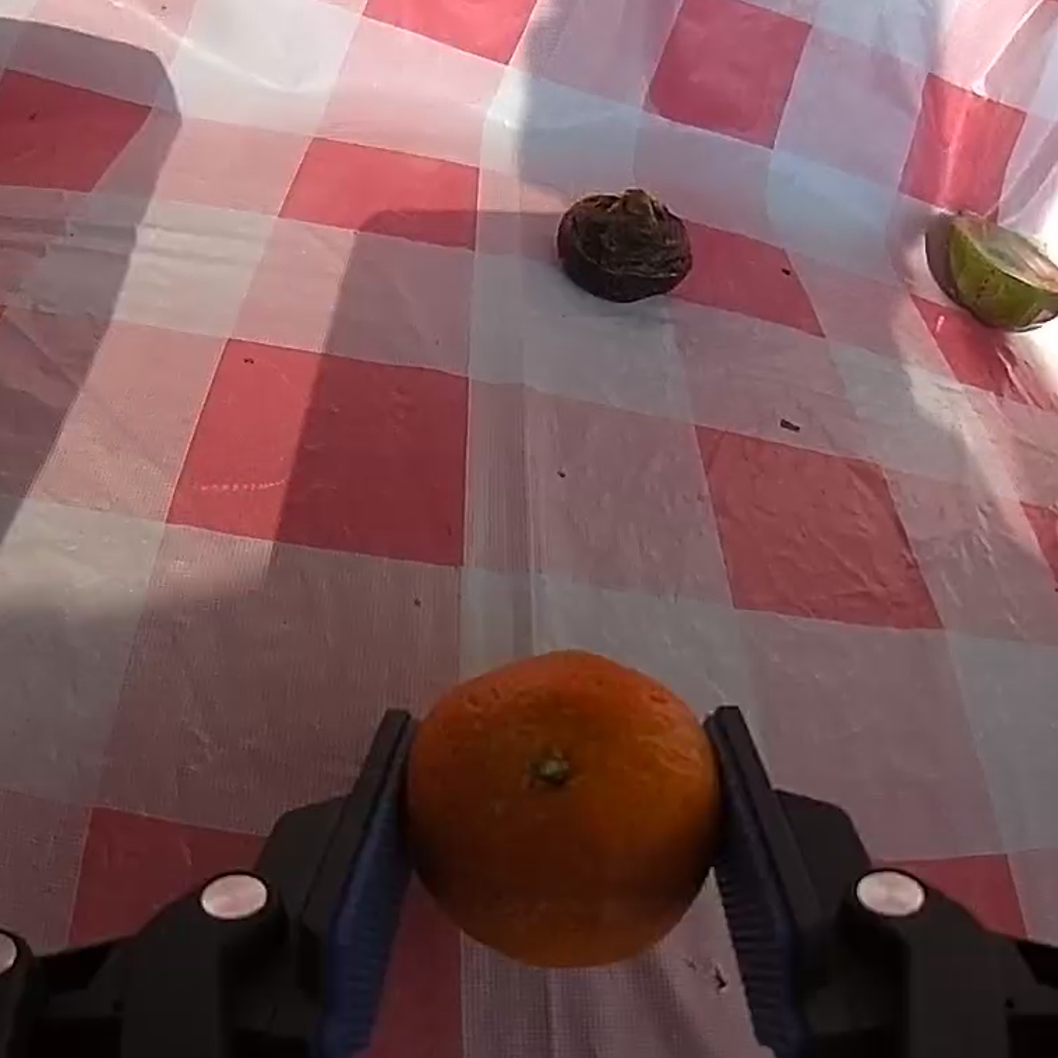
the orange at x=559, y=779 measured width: 0.037 metres.
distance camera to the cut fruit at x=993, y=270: 0.300 metres.
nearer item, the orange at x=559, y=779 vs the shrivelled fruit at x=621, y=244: The orange.
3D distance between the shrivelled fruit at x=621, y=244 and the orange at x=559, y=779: 0.174 metres.
